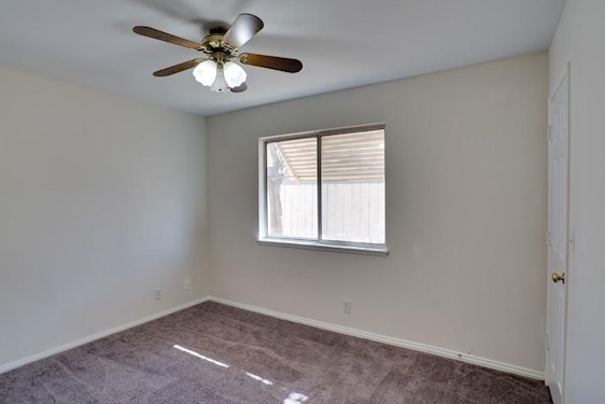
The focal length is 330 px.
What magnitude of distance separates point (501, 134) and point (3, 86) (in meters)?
3.85

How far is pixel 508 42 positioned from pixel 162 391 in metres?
3.36

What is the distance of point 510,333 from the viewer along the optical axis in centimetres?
250

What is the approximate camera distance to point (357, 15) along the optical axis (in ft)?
6.13

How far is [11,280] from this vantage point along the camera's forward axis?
2579mm

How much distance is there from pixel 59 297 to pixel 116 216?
867mm

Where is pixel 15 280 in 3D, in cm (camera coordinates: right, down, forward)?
(-231, 63, 260)

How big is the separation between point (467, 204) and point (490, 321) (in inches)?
36.6

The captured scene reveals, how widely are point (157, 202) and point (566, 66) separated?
3654 millimetres

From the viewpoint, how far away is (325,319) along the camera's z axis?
11.0 feet

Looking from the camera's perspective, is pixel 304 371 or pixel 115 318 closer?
pixel 304 371

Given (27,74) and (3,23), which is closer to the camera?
(3,23)

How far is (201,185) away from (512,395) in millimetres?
3669

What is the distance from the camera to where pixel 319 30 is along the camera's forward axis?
2.03 metres

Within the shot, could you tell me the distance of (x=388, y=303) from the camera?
301 centimetres

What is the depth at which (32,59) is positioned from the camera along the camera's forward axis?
2408 millimetres

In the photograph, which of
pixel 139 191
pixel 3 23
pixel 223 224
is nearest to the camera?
pixel 3 23

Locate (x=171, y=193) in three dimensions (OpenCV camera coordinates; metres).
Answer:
(-1.54, -0.10, 3.82)

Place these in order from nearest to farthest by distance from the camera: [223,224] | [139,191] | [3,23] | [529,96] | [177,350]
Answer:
[3,23] < [529,96] < [177,350] < [139,191] < [223,224]

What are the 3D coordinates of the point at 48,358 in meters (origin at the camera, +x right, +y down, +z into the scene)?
(-2.14, 1.32, 2.74)

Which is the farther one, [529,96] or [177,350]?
[177,350]

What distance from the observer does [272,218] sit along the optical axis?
3863 millimetres

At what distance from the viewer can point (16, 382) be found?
2377 millimetres
